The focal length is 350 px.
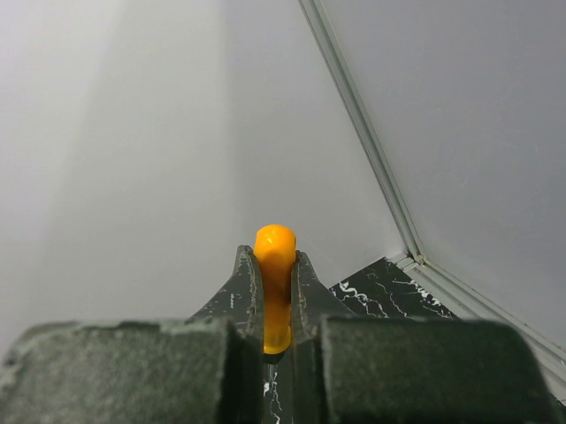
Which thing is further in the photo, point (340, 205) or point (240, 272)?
point (340, 205)

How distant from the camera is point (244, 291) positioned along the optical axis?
0.097 metres

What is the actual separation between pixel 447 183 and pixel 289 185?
0.312m

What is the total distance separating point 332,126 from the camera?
0.718m

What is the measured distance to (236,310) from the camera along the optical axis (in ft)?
0.282

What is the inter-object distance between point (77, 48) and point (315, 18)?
42.0cm

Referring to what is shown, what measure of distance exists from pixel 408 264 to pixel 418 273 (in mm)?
44

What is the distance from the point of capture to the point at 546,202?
1.238ft

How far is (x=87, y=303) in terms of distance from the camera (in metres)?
0.718

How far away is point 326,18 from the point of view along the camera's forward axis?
0.633 m

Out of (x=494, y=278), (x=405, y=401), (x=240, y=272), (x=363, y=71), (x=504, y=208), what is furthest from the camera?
(x=363, y=71)

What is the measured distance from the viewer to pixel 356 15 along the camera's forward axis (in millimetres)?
539

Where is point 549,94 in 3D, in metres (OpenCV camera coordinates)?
(0.238, -0.110, 0.310)

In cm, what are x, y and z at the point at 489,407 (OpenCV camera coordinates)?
(1.9, 1.8, 3.3)

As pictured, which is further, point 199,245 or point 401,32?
point 199,245

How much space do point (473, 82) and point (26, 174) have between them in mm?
725

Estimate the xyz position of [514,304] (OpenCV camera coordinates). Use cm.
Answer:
(36.1, 14.1, 54.4)

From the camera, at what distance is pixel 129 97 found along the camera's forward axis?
620 millimetres

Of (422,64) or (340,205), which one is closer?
(422,64)

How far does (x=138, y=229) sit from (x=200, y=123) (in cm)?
24.6

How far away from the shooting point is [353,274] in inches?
32.62

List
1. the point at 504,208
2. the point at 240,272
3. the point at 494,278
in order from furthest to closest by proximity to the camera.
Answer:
the point at 494,278 → the point at 504,208 → the point at 240,272

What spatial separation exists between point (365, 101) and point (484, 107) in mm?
304
